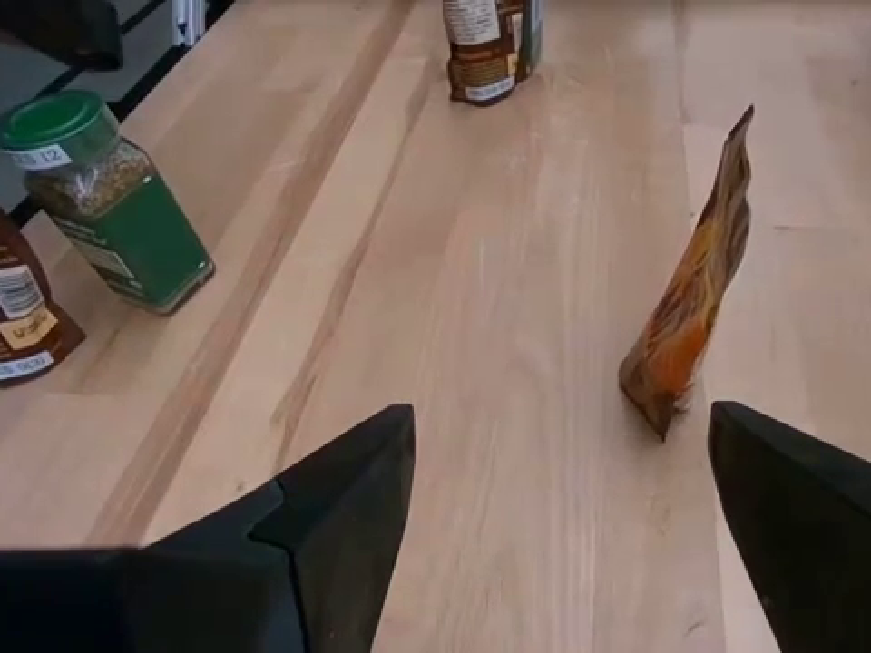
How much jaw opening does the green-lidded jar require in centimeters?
roughly 5.3 cm
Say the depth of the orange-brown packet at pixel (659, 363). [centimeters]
roughly 23.0 cm
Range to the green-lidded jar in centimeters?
roughly 25.9 cm
